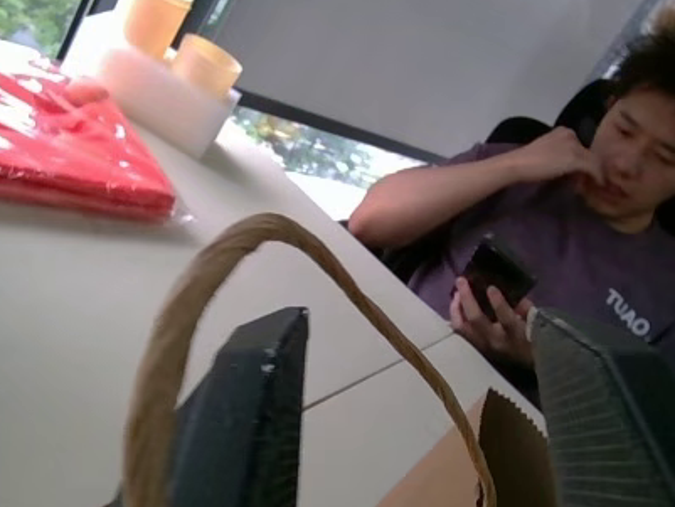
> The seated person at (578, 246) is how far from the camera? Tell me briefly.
It's about 38.8 inches away.
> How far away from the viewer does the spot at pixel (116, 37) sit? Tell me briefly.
Roughly 23.7 inches from the viewpoint.
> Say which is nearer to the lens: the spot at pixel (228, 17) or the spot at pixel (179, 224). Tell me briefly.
Looks like the spot at pixel (179, 224).
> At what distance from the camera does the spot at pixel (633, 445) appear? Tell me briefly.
About 2.5 inches.
